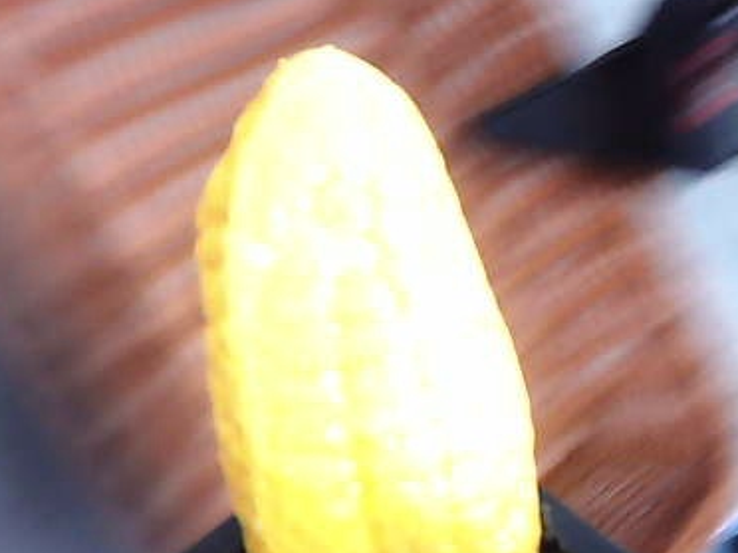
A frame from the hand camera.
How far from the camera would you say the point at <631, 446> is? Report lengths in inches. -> 14.0 inches
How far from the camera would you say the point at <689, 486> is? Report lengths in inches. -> 13.5 inches
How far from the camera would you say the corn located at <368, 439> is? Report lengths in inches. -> 4.3 inches
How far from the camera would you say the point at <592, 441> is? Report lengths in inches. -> 13.9 inches
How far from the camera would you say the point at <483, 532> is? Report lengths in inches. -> 4.4 inches
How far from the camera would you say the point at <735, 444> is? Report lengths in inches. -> 13.8 inches
